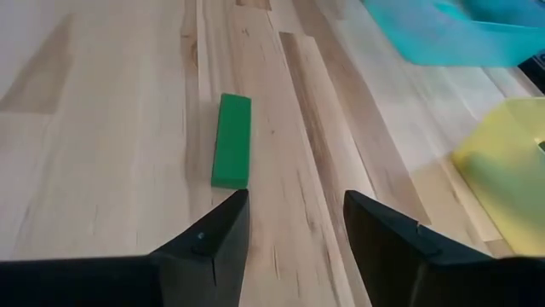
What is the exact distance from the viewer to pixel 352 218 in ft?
0.319

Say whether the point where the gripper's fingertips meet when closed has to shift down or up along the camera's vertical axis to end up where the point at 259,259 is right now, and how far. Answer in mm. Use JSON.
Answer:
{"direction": "down", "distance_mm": 45}

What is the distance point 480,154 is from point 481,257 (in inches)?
8.88

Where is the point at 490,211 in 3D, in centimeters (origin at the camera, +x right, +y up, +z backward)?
(18.5, -5.0, -24.0)

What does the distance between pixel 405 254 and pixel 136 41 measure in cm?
26.3

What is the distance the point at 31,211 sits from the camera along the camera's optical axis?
0.148 m

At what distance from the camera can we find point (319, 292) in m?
0.167

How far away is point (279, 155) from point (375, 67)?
18.7 centimetres

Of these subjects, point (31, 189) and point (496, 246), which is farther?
point (496, 246)

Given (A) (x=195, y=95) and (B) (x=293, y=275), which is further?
(A) (x=195, y=95)

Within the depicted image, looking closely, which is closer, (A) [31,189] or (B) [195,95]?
(A) [31,189]

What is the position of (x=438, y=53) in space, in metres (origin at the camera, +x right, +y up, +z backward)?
(0.199, 0.126, -0.343)

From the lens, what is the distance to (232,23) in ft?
0.963

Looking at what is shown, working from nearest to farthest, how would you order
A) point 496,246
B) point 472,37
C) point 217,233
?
point 217,233, point 496,246, point 472,37

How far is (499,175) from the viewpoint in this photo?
229 mm

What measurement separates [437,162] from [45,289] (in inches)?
11.38

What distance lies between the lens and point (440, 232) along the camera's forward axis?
0.712ft

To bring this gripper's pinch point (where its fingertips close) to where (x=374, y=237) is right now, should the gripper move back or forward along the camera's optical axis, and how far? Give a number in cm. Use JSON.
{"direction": "back", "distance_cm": 2.7}

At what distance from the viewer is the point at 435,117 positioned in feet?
0.992

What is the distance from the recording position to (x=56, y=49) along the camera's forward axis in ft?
0.696

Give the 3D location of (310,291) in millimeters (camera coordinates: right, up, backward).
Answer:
(19, -82, -166)

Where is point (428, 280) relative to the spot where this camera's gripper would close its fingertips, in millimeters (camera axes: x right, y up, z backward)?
(22, -9, 50)

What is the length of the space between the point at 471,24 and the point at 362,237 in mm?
339

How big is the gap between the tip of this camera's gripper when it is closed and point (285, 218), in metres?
0.082

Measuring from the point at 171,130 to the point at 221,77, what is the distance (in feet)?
0.238

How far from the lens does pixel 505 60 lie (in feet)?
1.325

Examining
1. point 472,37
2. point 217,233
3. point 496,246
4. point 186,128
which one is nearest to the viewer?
point 217,233
